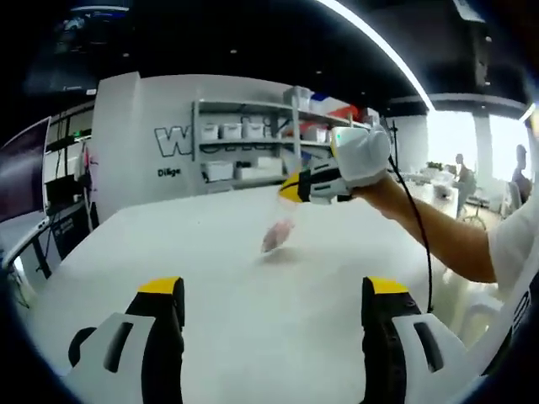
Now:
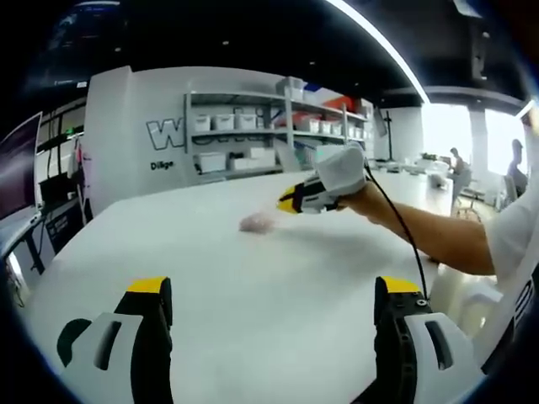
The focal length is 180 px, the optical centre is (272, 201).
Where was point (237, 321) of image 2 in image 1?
[249, 331]
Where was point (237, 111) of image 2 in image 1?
[245, 120]
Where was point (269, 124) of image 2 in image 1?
[277, 133]
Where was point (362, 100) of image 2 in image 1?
[368, 109]
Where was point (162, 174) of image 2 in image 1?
[168, 181]
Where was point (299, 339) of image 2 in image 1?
[309, 347]
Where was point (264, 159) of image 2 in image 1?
[270, 169]
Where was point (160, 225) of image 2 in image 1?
[169, 234]
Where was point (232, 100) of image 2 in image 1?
[239, 109]
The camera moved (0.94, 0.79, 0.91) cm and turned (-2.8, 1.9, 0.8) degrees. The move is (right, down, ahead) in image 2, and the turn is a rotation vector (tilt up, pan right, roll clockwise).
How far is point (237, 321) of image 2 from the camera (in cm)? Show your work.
In image 1: (249, 331)
Lens distortion: too large to triangulate
Depth by eye: about 16.1 cm
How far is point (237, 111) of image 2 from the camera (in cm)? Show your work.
In image 1: (245, 120)
Lens distortion: too large to triangulate
Depth by eye: about 279.7 cm
